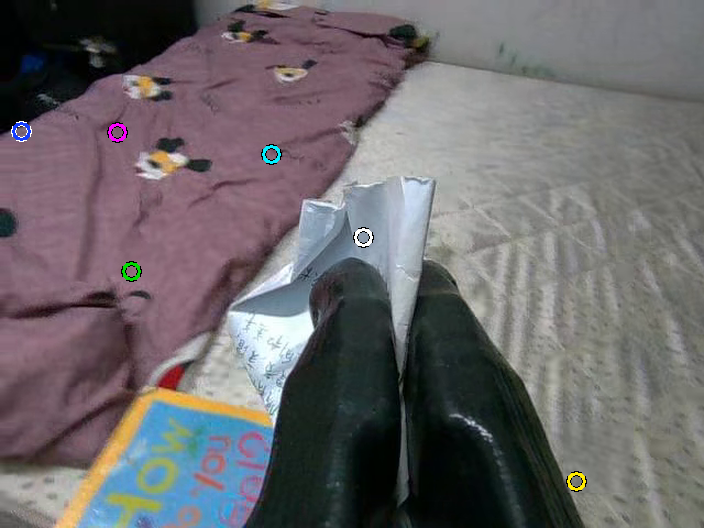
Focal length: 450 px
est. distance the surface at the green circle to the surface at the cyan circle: 32.6 cm
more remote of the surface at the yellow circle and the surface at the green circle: the surface at the green circle
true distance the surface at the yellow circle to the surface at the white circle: 40.8 cm
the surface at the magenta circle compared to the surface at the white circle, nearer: the surface at the white circle
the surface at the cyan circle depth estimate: 77.6 cm
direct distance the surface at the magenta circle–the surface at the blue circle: 17.2 cm
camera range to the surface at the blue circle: 82.7 cm
